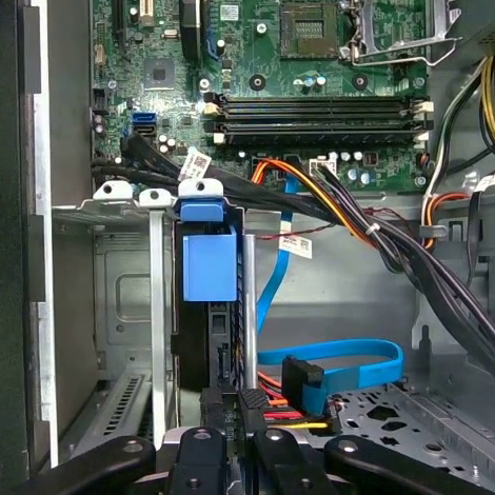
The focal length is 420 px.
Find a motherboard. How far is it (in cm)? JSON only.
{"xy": [238, 76], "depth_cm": 30.4}
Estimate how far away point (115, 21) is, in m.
0.30
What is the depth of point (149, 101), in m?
0.30
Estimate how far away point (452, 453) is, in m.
0.22
